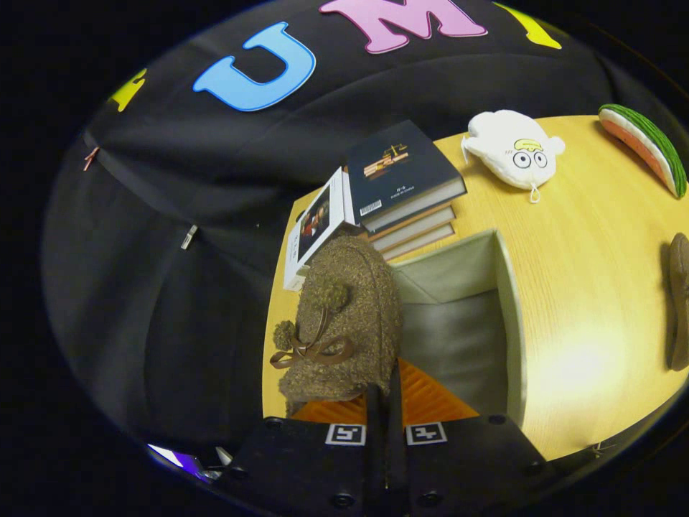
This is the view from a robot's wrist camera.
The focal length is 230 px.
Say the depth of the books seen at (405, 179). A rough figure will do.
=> 32 cm
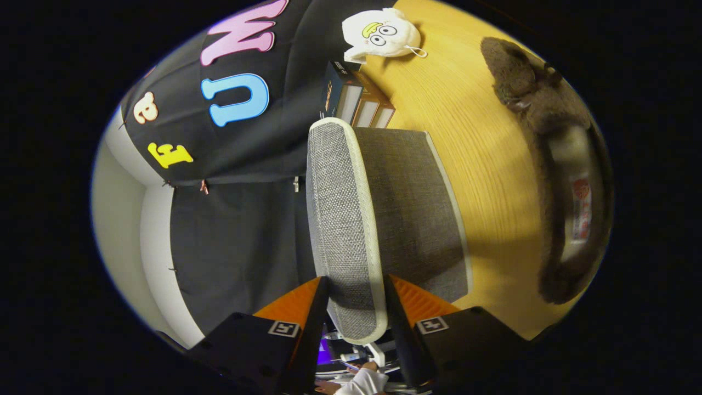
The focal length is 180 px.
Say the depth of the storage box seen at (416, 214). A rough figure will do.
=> 19 cm
